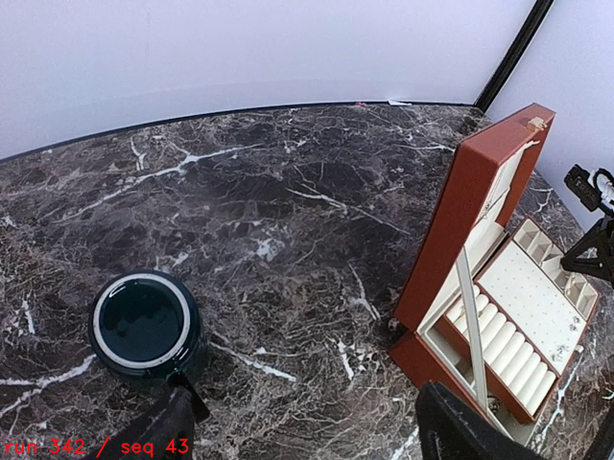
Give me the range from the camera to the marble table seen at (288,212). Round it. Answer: 39 cm
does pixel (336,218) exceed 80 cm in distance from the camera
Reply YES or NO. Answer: NO
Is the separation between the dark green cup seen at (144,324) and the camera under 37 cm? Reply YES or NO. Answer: YES
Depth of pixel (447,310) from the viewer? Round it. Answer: 30 cm
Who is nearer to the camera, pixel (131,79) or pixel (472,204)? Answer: Pixel (472,204)
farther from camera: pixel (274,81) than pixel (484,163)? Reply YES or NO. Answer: YES
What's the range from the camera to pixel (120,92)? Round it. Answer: 39 cm
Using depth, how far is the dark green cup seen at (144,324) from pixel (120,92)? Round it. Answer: 35 cm
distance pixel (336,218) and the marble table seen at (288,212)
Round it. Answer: 6 cm
